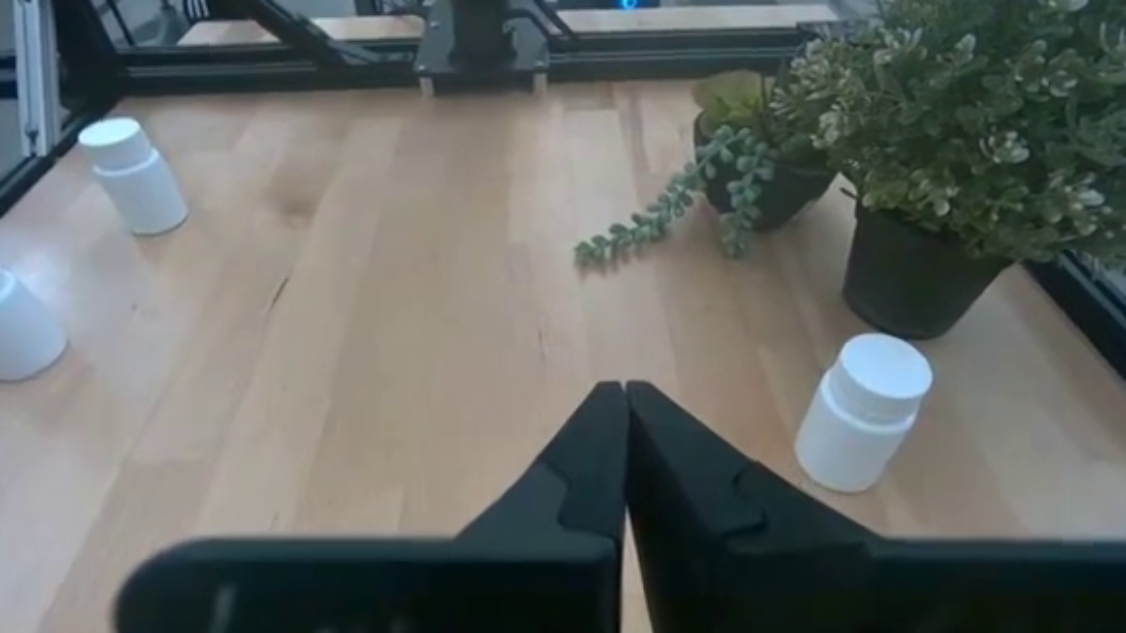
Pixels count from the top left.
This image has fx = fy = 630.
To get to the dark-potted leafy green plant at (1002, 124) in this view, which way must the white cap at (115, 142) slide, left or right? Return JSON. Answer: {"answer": "right"}
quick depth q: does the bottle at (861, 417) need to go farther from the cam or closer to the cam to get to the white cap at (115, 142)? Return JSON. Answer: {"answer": "farther"}
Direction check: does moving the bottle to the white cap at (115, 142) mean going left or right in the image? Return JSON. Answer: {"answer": "left"}
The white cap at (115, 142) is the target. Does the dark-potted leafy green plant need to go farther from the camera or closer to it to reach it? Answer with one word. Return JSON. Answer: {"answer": "farther"}
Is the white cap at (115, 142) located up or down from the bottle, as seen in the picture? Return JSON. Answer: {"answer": "up"}
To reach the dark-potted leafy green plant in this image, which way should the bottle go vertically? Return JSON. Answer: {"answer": "up"}
